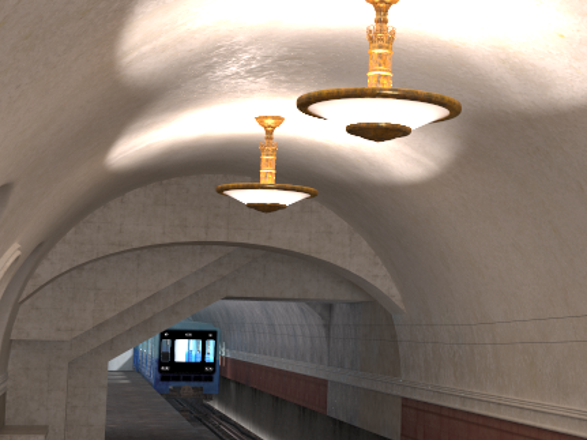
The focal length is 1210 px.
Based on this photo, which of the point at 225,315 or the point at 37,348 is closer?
the point at 37,348

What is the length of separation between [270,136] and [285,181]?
443 centimetres

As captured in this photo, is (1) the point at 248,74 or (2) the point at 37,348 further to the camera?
(2) the point at 37,348

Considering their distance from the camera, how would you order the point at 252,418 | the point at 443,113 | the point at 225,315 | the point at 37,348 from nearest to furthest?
the point at 443,113
the point at 37,348
the point at 252,418
the point at 225,315

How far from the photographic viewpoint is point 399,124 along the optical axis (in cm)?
716

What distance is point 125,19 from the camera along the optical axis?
6451 millimetres

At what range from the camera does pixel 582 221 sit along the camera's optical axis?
9960mm

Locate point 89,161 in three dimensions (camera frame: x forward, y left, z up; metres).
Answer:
(11.09, 1.82, 0.53)

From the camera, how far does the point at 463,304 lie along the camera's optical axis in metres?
14.3

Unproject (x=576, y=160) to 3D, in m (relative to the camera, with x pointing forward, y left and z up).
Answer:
(9.22, -2.20, 0.47)

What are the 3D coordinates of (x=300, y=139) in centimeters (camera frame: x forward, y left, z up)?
(1328, -8, 88)

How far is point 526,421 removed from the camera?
41.1ft

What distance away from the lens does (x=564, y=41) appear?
24.8 feet

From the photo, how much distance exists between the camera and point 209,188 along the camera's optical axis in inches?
660

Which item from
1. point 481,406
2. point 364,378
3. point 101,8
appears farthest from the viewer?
point 364,378

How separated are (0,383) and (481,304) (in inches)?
262

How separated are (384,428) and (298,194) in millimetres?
7878

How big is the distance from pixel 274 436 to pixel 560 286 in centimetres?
2017

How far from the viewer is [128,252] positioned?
57.1 feet

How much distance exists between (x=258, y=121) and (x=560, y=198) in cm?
340

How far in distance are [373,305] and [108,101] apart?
1180cm

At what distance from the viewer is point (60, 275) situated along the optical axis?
16.9 metres

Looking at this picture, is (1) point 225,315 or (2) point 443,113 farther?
(1) point 225,315
